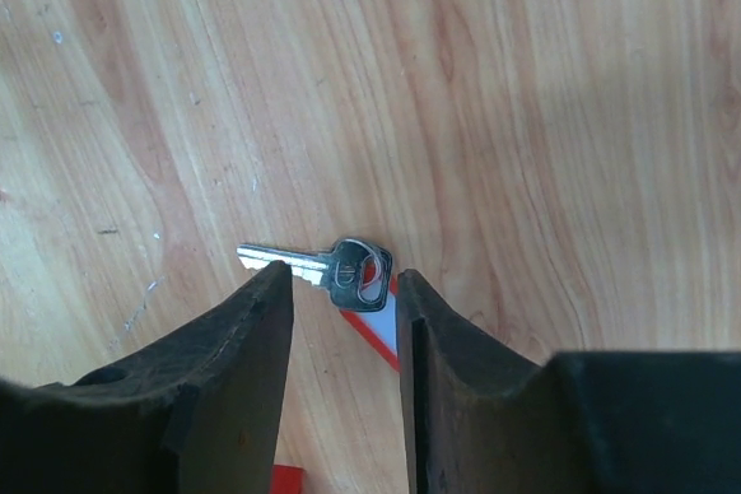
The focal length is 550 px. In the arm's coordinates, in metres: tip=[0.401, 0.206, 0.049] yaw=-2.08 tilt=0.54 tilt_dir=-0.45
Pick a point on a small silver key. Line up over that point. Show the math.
Small silver key: at (334, 270)
Going straight down, the gripper lands at: (349, 235)
Error right in the image ≈ -0.005 m
Error up in the image ≈ -0.013 m
Image right, in the arm's axes = (cos(yaw), sin(yaw)) = (cos(-2.08), sin(-2.08)) = (-0.487, -0.873)
Image up, in the arm's axes = (-sin(yaw), cos(yaw)) = (0.873, -0.487)
Move = error right × image right + error up × image up = -0.005 × (-0.487, -0.873) + (-0.013) × (0.873, -0.487) = (-0.009, 0.011) m
Target = tip + move = (0.401, 0.206) + (-0.009, 0.011) = (0.392, 0.217) m
Length of the move = √((-0.009)² + 0.011²) = 0.014 m
Lined up already (within 0.02 m)? 0.014 < 0.02, so yes
